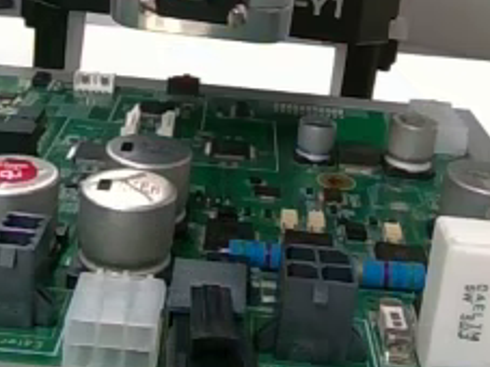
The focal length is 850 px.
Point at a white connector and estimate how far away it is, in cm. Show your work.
Pixel: (115, 322)
Edges: (65, 319), (162, 326)
Span in the image = sqrt((162 - 65)**2 + (326 - 319)**2) = 97 px
Physical span ~ 1.5 cm
Depth = focal length * physical span / span in the image = 850 * 1.5 / 97 = 13.1 cm
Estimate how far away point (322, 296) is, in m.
0.137
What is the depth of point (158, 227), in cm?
16.0
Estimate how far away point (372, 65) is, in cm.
27.2
